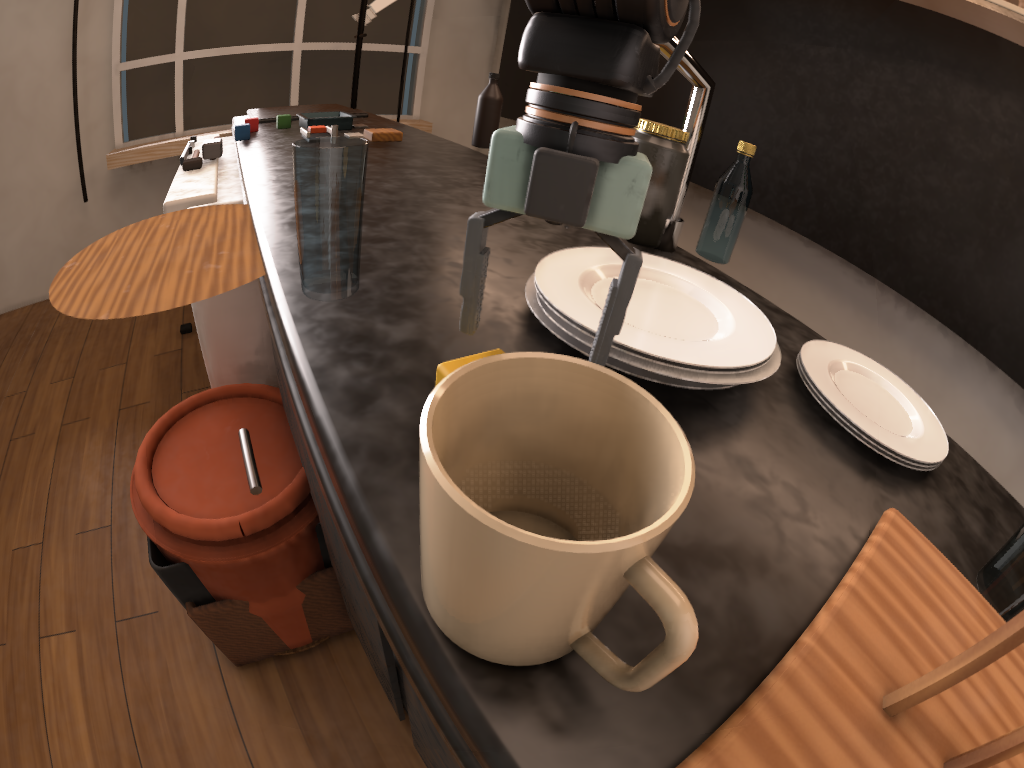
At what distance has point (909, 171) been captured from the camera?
0.921 metres

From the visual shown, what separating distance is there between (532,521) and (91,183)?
9.835ft

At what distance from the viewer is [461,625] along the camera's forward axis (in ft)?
0.579

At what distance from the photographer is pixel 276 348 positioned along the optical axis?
0.437 metres

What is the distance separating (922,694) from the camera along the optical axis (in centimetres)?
13.4

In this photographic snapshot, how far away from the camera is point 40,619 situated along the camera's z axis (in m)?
0.686

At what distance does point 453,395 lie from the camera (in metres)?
0.182

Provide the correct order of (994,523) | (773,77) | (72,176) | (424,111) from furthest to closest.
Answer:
(424,111) > (72,176) > (773,77) > (994,523)

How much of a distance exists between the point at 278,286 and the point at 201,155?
43.60 inches

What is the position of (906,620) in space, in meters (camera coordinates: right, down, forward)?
(0.256, 0.153, 0.200)

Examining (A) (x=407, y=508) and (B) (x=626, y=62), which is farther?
(A) (x=407, y=508)

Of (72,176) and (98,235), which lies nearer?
(72,176)

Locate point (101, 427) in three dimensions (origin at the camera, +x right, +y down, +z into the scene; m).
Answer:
(-1.519, 0.161, 1.261)

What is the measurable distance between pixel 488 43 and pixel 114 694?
3.600m

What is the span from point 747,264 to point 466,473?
176.5 centimetres

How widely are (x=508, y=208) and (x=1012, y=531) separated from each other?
632 millimetres

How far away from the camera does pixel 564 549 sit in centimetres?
12.4

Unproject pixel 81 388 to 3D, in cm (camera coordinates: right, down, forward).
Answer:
(-180.1, 1.9, 137.6)

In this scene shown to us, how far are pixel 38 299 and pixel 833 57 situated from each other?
13.181 ft

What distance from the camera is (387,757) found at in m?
0.750

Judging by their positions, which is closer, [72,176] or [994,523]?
[994,523]

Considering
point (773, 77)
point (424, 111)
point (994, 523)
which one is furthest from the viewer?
point (424, 111)

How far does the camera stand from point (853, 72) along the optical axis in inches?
37.32
